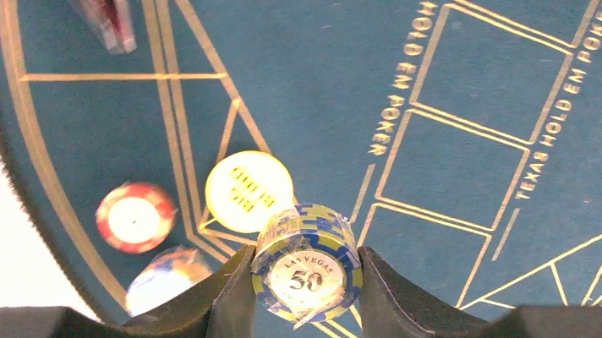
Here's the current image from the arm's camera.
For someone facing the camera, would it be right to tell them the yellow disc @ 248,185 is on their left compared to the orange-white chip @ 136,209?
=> yes
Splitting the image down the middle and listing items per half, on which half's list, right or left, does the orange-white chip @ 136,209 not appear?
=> right
